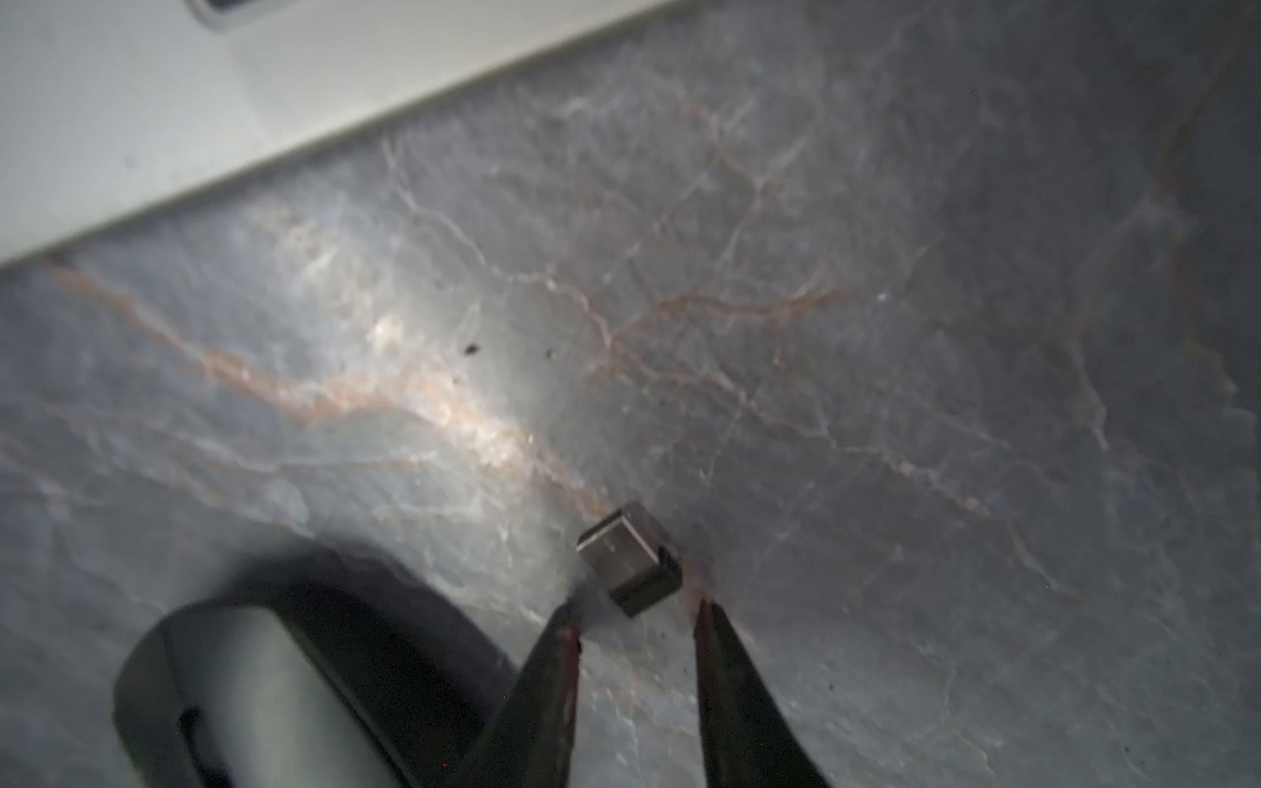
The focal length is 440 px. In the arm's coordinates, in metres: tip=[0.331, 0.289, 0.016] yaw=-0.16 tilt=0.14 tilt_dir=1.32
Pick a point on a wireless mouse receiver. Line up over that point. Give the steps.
Wireless mouse receiver: at (630, 559)
Spot straight below the gripper: (636, 619)
Gap right in the picture ≈ -0.002 m
Gap up in the picture ≈ 0.018 m
Picture right, in the arm's axes = (cos(yaw), sin(yaw)) = (cos(-0.16), sin(-0.16)) = (0.987, -0.159)
Picture up, in the arm's axes = (-sin(yaw), cos(yaw)) = (0.159, 0.987)
Move = gap right × picture right + gap up × picture up = -0.002 × (0.987, -0.159) + 0.018 × (0.159, 0.987) = (0.001, 0.018) m
New position = tip + move = (0.331, 0.289) + (0.001, 0.018) = (0.332, 0.307) m
Distance to move = √(0.001² + 0.018²) = 0.018 m
Lined up before the move (within 0.02 m)? 0.018 < 0.02, so yes
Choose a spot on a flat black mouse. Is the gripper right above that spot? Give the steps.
Flat black mouse: at (225, 696)
Spot straight below the gripper: (636, 619)
Gap right in the picture ≈ -0.077 m
Gap up in the picture ≈ 0.001 m
Picture right, in the arm's axes = (cos(yaw), sin(yaw)) = (cos(-0.16), sin(-0.16)) = (0.987, -0.159)
Picture up, in the arm's axes = (-sin(yaw), cos(yaw)) = (0.159, 0.987)
Move = gap right × picture right + gap up × picture up = -0.077 × (0.987, -0.159) + 0.001 × (0.159, 0.987) = (-0.076, 0.013) m
New position = tip + move = (0.331, 0.289) + (-0.076, 0.013) = (0.255, 0.302) m
Distance to move = √((-0.076)² + 0.013²) = 0.077 m
Lined up (within 0.02 m)? 0.077 ≥ 0.02, so no
